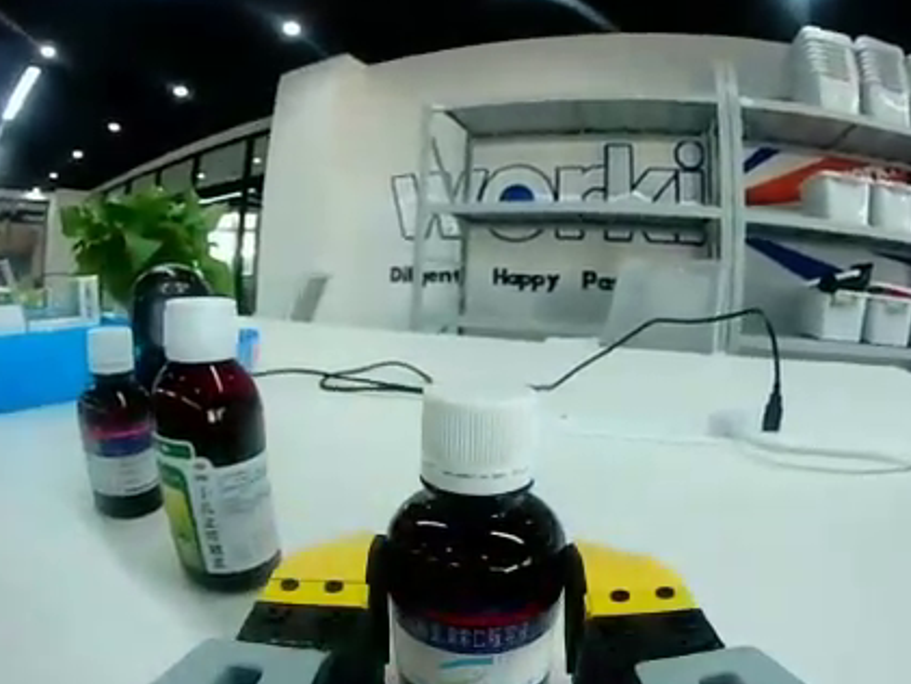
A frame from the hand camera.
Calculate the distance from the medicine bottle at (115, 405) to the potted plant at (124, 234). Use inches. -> I get 22.9 in.
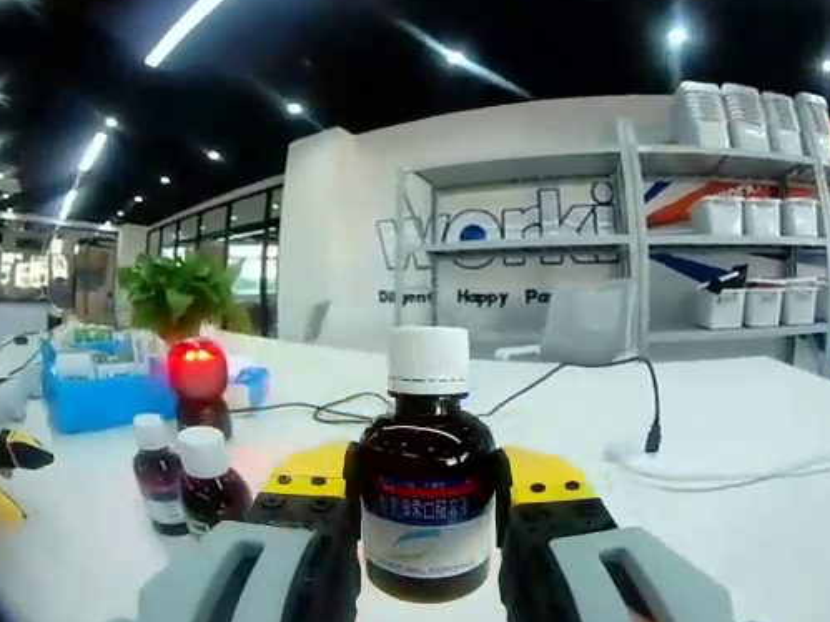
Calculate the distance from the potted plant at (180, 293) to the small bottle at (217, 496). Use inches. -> I get 26.0 in.
